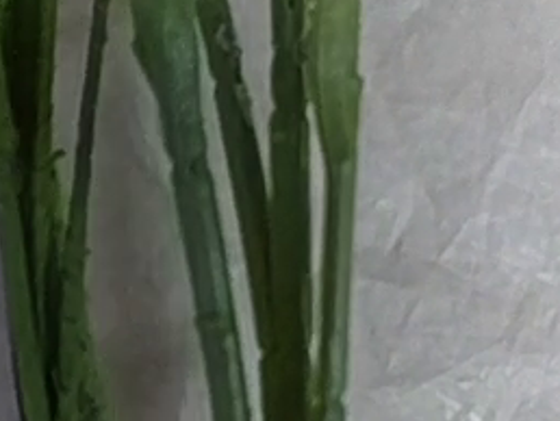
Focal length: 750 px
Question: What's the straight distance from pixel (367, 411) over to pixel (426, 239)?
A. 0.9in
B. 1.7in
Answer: A.

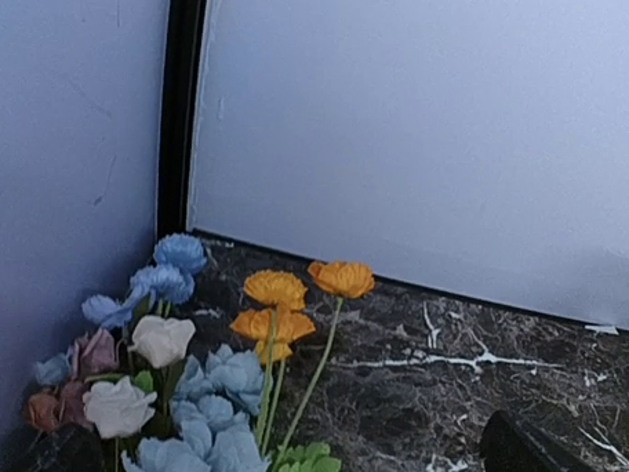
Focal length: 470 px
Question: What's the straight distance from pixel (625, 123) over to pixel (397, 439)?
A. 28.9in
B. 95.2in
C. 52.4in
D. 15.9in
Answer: D.

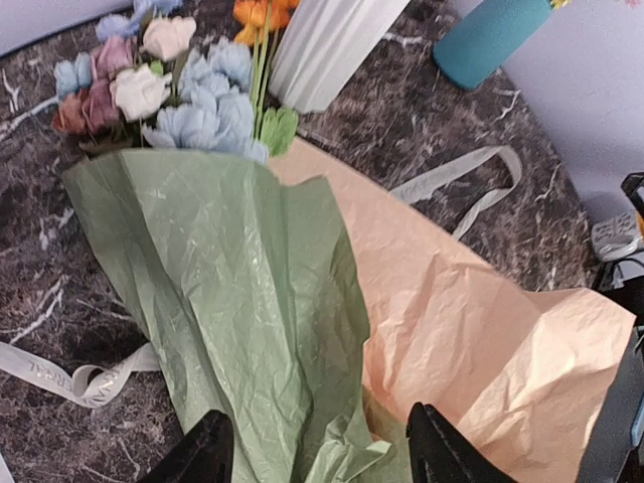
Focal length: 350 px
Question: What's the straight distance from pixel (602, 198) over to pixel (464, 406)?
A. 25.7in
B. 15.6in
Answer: A.

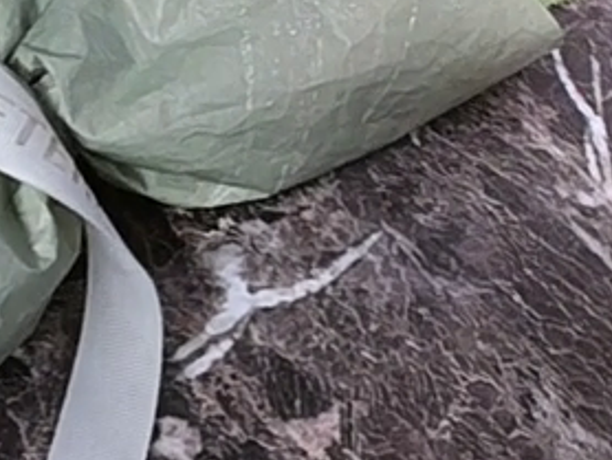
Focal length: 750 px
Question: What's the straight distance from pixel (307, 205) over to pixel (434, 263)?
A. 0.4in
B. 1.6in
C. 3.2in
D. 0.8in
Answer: B.

